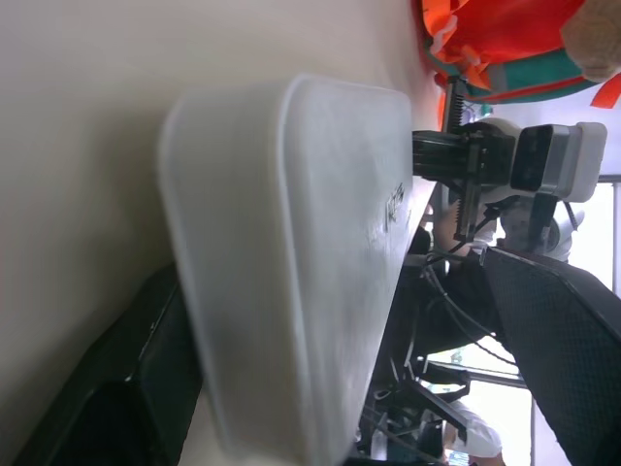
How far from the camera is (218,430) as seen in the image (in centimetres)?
7.3

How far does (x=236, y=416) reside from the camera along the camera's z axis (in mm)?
69

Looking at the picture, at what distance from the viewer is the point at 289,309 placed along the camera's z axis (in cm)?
6.4

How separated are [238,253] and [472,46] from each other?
1.252 feet

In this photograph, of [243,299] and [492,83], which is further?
[492,83]

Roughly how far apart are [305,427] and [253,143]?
4.7 centimetres

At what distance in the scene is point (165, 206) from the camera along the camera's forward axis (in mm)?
66

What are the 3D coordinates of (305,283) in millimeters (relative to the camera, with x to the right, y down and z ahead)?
(-1, 9, 67)

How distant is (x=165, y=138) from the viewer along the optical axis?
2.43 inches

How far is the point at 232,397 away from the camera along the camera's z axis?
7.0cm

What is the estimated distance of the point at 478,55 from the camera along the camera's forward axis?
0.360 metres

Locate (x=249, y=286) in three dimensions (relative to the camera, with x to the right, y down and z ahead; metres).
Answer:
(-0.010, 0.009, 0.063)

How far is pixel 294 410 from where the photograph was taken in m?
0.065

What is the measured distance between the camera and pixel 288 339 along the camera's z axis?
0.213 ft

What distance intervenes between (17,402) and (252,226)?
0.049 meters

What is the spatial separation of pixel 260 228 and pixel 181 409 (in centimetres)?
3.3

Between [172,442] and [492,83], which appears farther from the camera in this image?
[492,83]

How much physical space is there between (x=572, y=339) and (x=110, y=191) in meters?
0.087

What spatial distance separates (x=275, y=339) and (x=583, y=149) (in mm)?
250

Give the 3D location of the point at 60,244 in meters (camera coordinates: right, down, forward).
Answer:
(-0.043, 0.002, 0.065)

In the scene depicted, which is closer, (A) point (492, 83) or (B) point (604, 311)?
(B) point (604, 311)
